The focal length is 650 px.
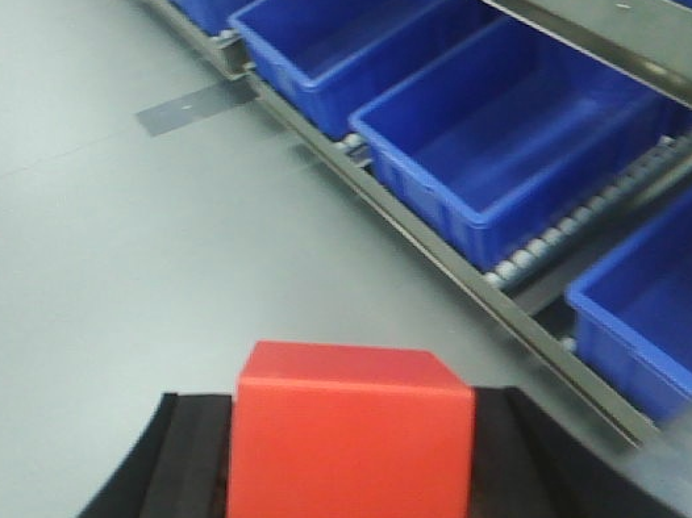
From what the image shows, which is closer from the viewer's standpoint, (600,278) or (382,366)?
(382,366)

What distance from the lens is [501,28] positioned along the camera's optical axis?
4.106 ft

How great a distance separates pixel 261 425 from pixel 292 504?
0.041 ft

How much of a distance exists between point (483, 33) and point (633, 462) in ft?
3.584

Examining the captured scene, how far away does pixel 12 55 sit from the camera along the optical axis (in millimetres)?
1721

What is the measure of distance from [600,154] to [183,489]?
115.9 cm

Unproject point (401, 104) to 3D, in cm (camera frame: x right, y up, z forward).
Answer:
(10.6, 29.3, 123.5)

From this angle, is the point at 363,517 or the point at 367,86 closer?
the point at 363,517

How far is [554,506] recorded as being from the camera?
0.088m

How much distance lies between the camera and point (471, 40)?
1.237m

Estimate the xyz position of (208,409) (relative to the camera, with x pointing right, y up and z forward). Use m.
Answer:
(-0.023, -0.025, 0.107)

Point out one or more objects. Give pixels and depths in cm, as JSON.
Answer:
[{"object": "red block", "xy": [346, 479], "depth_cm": 9.5}]

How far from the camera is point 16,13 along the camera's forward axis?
2007 millimetres

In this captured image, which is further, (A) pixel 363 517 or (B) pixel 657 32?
(B) pixel 657 32

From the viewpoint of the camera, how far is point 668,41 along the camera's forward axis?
23.37 inches

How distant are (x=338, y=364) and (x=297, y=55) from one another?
59.08 inches

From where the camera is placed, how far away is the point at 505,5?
2.539 feet

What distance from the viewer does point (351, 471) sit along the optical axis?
0.311 feet
